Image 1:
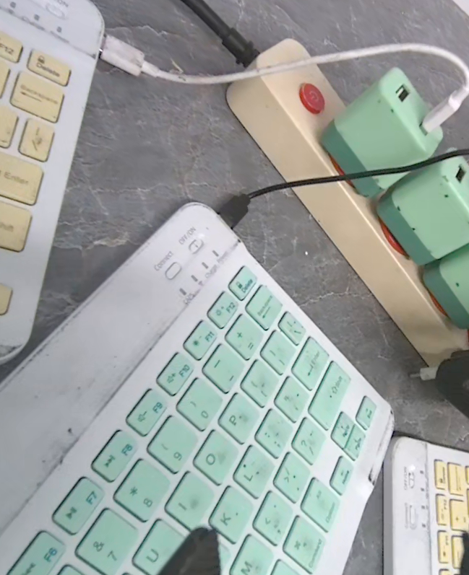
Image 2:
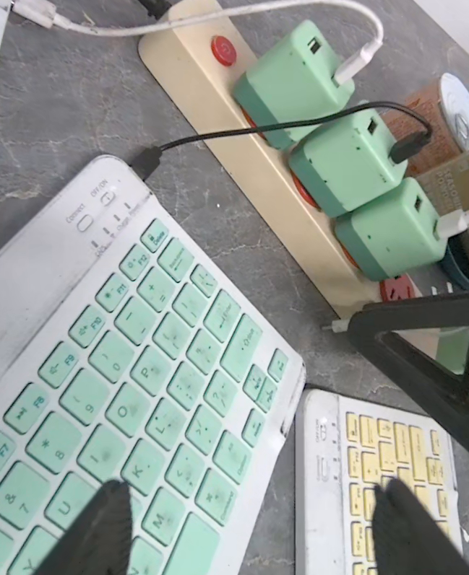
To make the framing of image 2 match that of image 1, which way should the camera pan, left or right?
left

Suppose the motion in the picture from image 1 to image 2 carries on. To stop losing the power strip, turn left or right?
left

